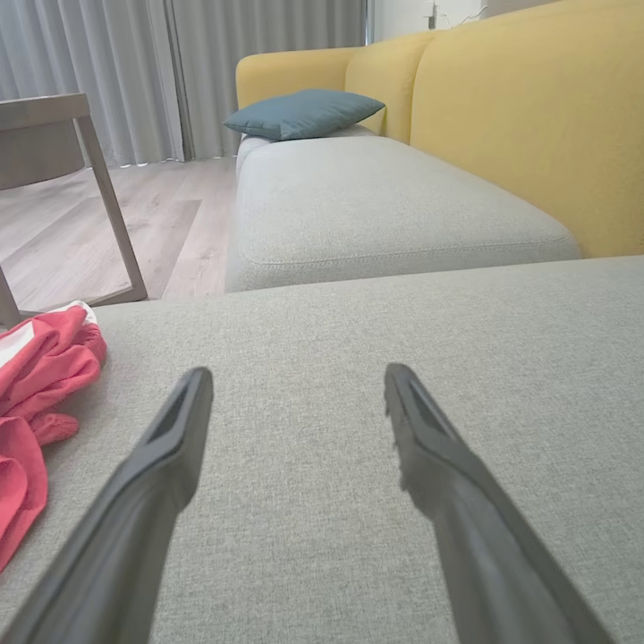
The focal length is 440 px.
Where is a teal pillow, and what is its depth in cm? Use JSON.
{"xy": [306, 114], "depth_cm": 159.2}
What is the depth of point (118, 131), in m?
3.42
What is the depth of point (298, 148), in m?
1.33
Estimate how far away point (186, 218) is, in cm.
207.2
